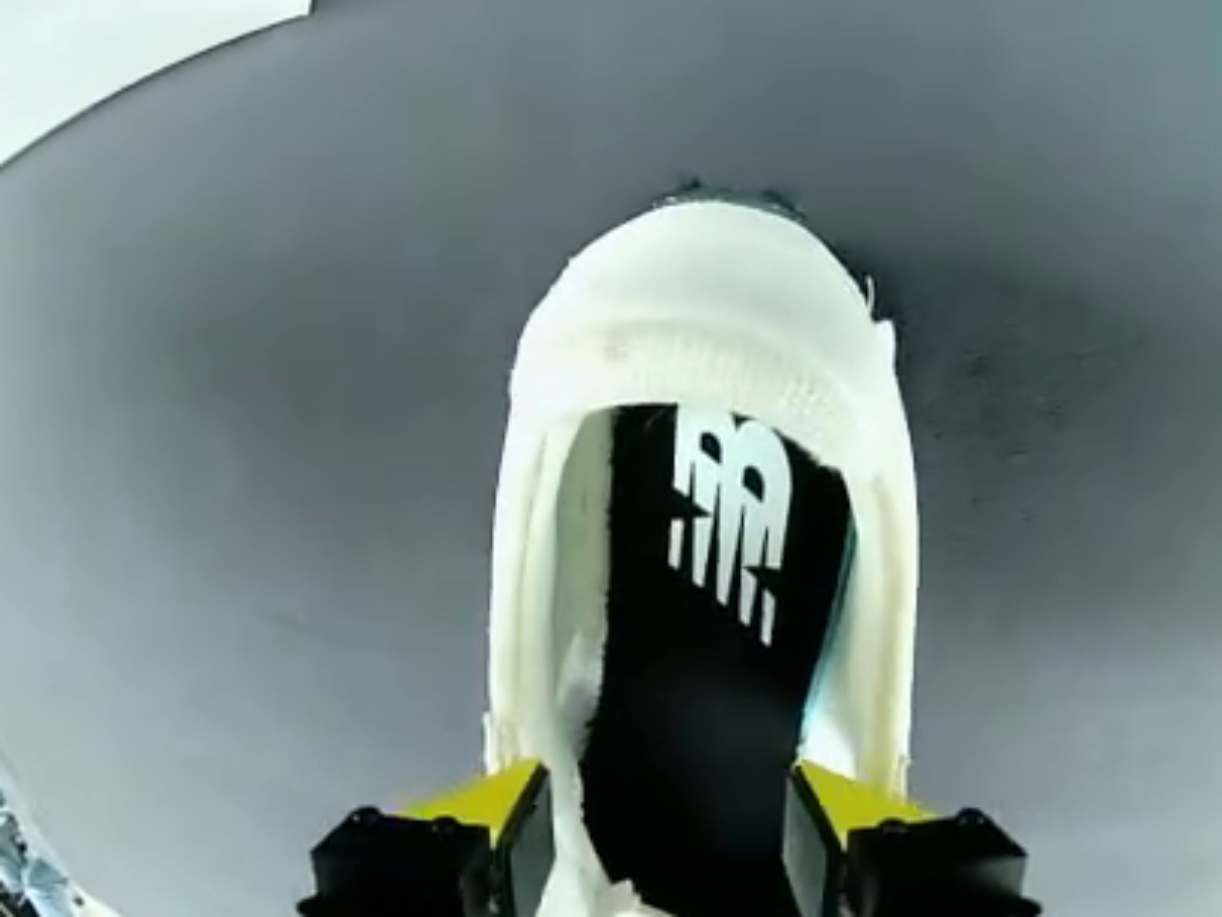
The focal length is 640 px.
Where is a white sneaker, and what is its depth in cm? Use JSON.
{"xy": [709, 461], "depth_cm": 14.3}
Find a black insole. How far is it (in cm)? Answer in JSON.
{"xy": [730, 531], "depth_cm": 14.7}
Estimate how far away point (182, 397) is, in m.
0.187
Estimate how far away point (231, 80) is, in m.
0.145
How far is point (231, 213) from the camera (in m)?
0.163
